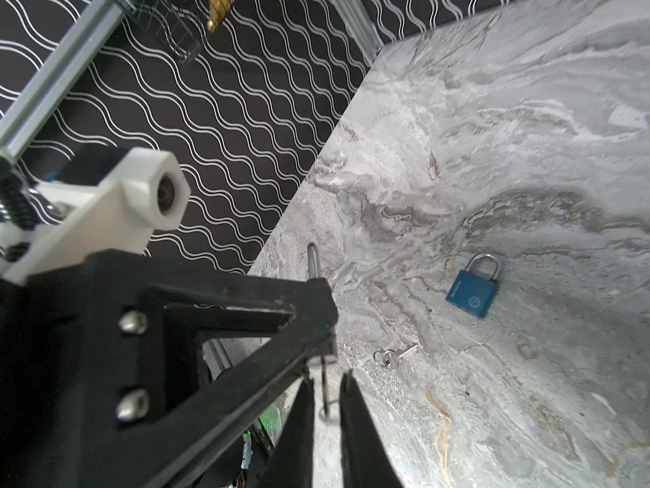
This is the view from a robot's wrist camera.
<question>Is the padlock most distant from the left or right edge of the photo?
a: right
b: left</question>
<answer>b: left</answer>
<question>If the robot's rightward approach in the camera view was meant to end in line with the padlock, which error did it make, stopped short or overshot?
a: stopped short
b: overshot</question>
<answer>a: stopped short</answer>
